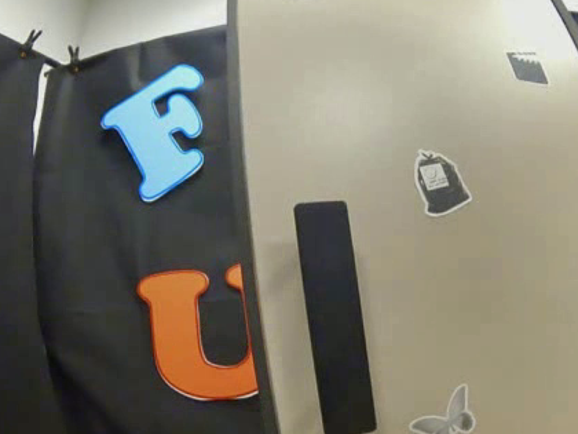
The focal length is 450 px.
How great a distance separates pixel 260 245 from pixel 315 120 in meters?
0.13

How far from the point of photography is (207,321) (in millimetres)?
759

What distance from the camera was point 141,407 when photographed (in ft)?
2.42

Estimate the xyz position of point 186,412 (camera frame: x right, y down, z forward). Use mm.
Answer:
(-203, 403, 719)

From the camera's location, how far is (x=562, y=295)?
0.30 meters

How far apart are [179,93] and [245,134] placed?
2.247ft

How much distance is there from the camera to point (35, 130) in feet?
3.08

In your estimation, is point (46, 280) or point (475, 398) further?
point (46, 280)

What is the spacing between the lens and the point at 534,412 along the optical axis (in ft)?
0.93

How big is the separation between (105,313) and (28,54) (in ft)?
2.56

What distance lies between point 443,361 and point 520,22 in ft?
1.29

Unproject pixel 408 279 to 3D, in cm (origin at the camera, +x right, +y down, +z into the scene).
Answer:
(9.1, 5.3, 31.9)

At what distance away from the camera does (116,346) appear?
77.9 cm

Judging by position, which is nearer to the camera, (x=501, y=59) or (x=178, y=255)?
(x=501, y=59)

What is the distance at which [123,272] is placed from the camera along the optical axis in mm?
832

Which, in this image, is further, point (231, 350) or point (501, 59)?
point (231, 350)

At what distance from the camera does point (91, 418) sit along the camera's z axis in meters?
0.76
